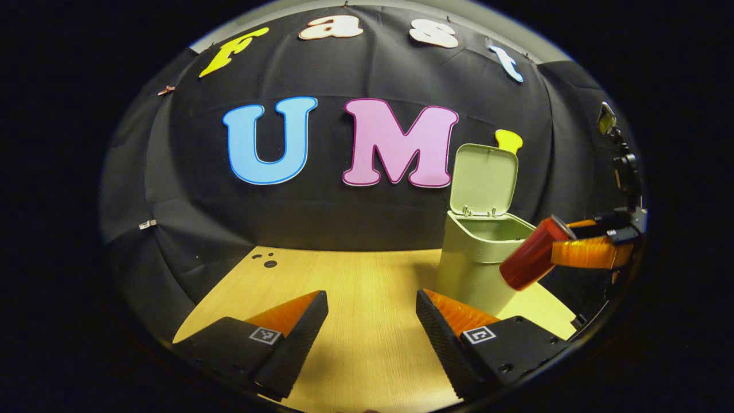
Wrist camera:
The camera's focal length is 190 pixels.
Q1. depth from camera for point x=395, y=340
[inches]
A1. Its depth is about 12 in.

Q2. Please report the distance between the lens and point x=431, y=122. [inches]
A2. About 19 in from the camera.

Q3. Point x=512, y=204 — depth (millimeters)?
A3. I'd estimate 642 mm.

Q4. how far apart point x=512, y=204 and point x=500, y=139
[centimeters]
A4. About 35 cm apart.

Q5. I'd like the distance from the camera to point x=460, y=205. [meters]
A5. It's roughly 0.43 m from the lens.

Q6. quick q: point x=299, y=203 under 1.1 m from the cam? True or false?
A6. True

